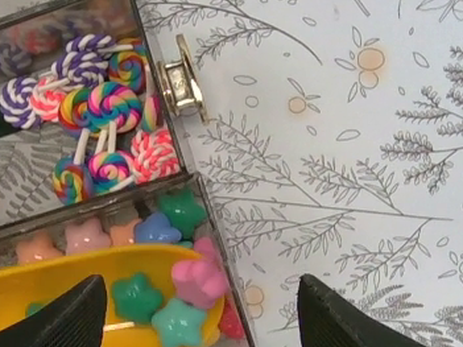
Operator: How wide is the green candy seen at x=135, y=296 where the fingers would close on it? Measure in inches. Number only.
Robot: 0.8
Operator: What is the distance between the camera and the green candy seen at x=135, y=296? Measure in inches. Number only.
Robot: 8.9
